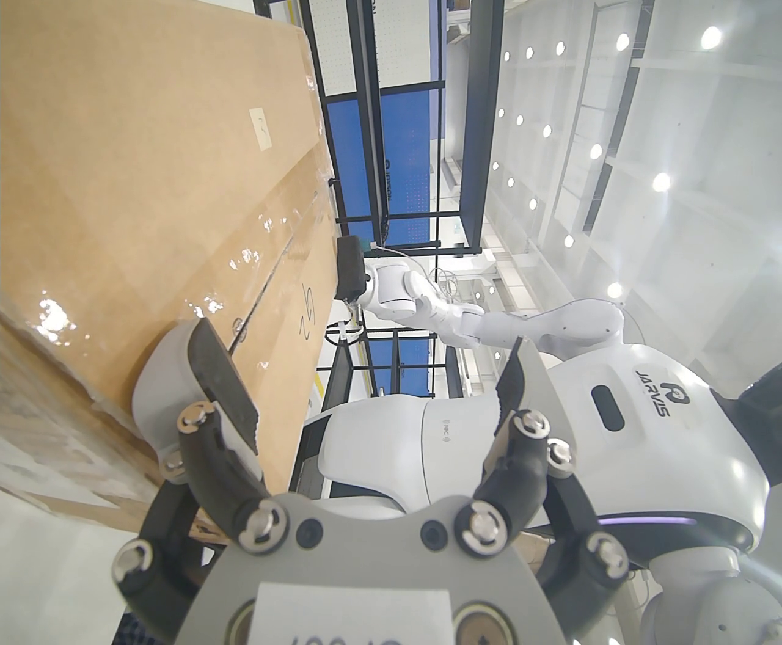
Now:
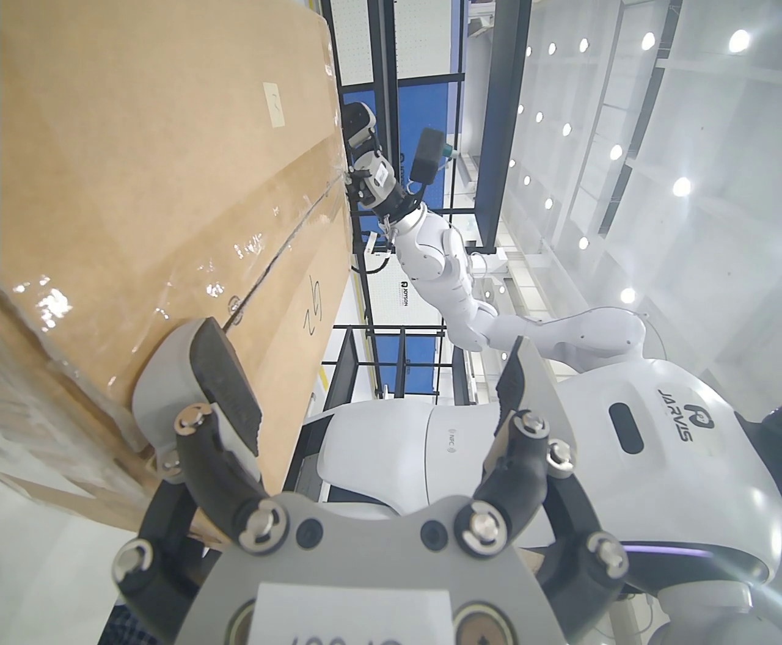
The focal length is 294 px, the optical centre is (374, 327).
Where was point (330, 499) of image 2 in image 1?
[332, 495]
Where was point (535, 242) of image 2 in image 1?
[522, 242]
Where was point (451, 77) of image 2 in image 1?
[432, 85]
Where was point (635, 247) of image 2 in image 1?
[618, 242]
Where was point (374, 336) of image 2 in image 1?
[368, 340]
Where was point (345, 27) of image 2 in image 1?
[326, 38]
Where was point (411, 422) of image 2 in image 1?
[407, 417]
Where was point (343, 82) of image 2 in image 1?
[326, 92]
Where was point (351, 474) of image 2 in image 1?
[352, 470]
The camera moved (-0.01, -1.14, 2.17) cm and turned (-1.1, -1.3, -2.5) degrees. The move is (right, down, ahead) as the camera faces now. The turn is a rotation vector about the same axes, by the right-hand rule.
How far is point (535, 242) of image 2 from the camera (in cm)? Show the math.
Match in image 1: (522, 242)
Lens distortion: small
Corrected for the turn = (522, 242) rotated by (1.1, 1.3, 2.5) degrees = (535, 242)
Parallax in x = 535 − 535 = 0 px, too small to triangulate
Depth ≈ 519.4 cm
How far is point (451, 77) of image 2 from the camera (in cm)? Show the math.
Match in image 1: (432, 85)
Lens distortion: too large to triangulate
Depth ≈ 223.9 cm
